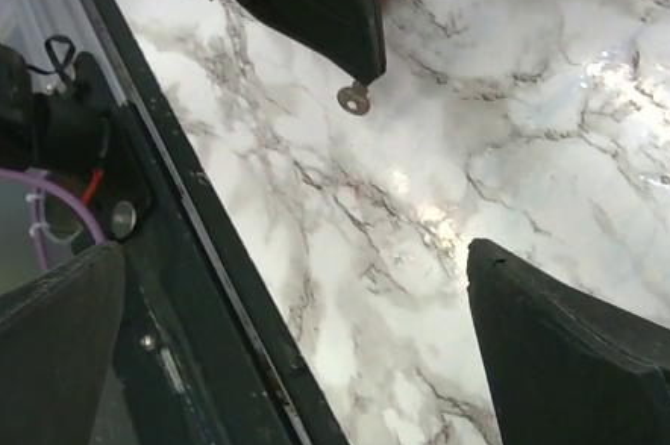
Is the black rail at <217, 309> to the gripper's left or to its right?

For the black rail at <217, 309>, it's left.

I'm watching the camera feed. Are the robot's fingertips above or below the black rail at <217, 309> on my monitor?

The robot's fingertips appear above the black rail at <217, 309> in the frame.

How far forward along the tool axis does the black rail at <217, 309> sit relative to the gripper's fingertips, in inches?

Approx. 4.5 in.

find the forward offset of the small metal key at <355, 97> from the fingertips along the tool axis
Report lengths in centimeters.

Roughly 17.7 cm ahead of the tips.

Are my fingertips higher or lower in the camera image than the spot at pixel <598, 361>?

In the camera image, the fingertips appear higher than the spot at pixel <598, 361>.

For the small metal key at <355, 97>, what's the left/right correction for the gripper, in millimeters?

Just about 29 mm to the right.

